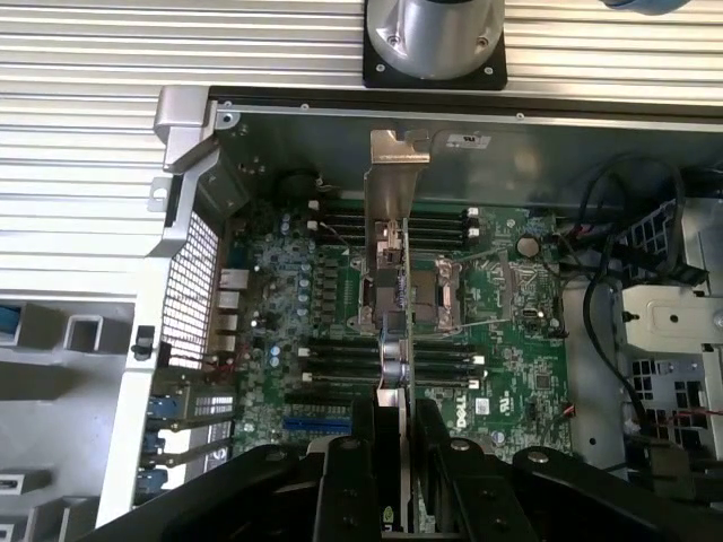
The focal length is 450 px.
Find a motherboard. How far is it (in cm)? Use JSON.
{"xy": [299, 333], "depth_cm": 39.4}
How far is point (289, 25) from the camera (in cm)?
51.6
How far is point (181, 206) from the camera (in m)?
0.282
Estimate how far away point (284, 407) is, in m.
0.379
